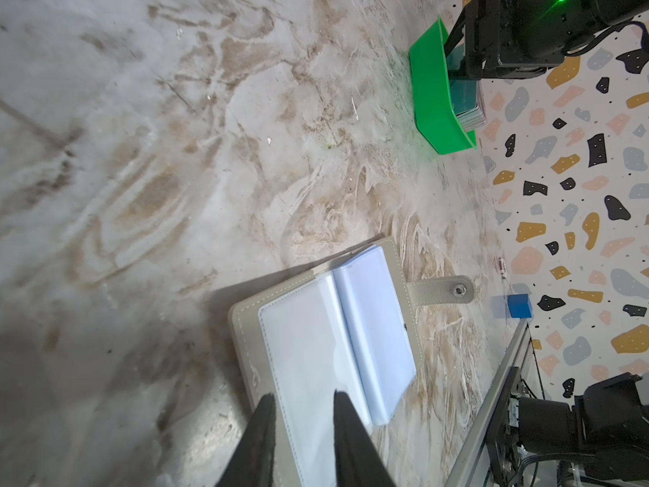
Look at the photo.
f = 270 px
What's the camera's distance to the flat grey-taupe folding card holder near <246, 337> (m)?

0.110 metres

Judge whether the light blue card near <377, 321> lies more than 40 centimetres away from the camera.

no

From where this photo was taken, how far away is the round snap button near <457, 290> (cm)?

22.0 centimetres

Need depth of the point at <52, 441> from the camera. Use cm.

7.0 centimetres

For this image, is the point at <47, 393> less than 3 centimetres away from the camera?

no

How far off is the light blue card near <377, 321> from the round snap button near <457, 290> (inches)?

3.1 inches

